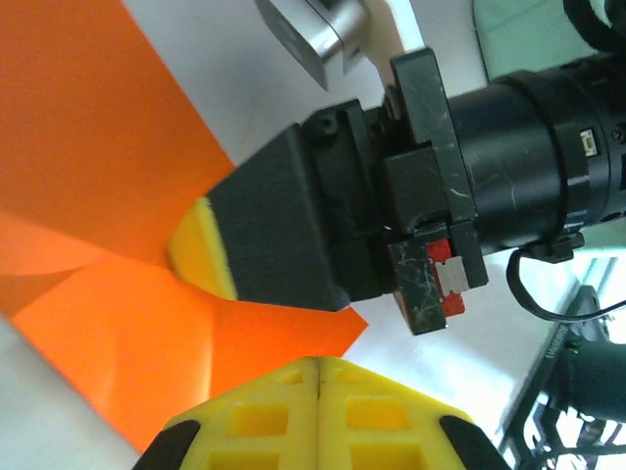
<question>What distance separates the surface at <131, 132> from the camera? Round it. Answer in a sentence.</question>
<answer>Measured from the camera, the surface at <131, 132> is 15 centimeters away.</answer>
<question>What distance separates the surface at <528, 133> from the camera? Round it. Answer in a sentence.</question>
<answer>Measured from the camera, the surface at <528, 133> is 11 centimeters away.</answer>
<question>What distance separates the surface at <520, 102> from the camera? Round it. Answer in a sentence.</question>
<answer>Measured from the camera, the surface at <520, 102> is 12 centimeters away.</answer>
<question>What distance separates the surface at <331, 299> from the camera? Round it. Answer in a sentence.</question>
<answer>Measured from the camera, the surface at <331, 299> is 12 centimeters away.</answer>
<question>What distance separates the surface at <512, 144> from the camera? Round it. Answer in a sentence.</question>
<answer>Measured from the camera, the surface at <512, 144> is 11 centimeters away.</answer>
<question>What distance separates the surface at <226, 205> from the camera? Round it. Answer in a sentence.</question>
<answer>Measured from the camera, the surface at <226, 205> is 12 centimeters away.</answer>
